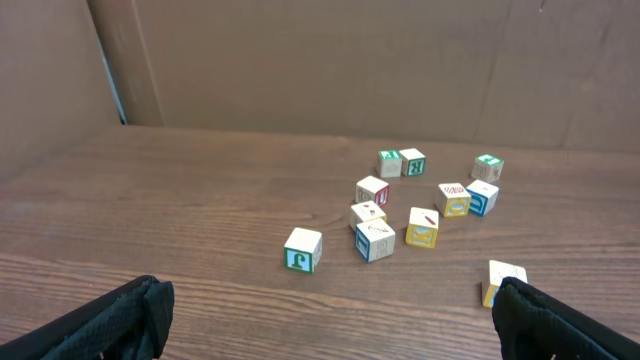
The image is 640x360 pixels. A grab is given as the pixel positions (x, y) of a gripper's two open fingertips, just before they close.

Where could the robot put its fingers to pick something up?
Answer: [[398, 229], [445, 238]]

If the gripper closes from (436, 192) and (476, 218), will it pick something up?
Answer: Yes

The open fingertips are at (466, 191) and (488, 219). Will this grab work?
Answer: Yes

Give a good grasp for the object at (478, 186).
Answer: [[430, 203], [497, 202]]

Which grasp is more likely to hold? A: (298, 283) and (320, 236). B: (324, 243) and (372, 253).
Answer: A

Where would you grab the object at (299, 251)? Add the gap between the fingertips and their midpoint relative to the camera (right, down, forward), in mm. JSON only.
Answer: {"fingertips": [[281, 251], [329, 262]], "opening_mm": 52, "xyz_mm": [-17, 77, 333]}

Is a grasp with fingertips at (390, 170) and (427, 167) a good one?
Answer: No

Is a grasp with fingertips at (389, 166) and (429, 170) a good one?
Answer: No

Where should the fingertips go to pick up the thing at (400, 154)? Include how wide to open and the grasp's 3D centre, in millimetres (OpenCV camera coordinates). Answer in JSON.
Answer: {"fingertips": [[373, 173], [427, 167]], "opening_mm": 89, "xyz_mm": [119, -17, 492]}

